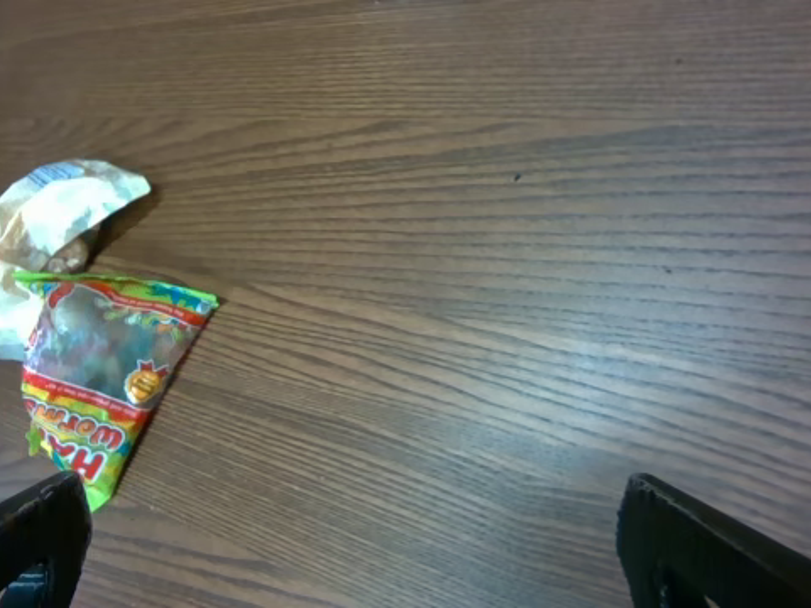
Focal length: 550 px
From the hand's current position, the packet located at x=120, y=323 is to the left.
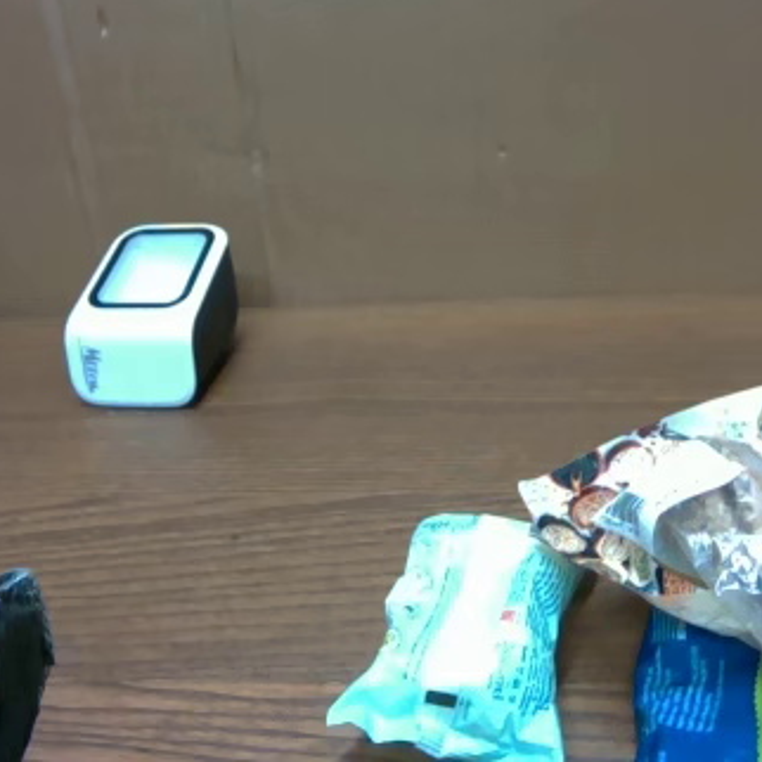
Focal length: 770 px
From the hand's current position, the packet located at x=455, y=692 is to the right.
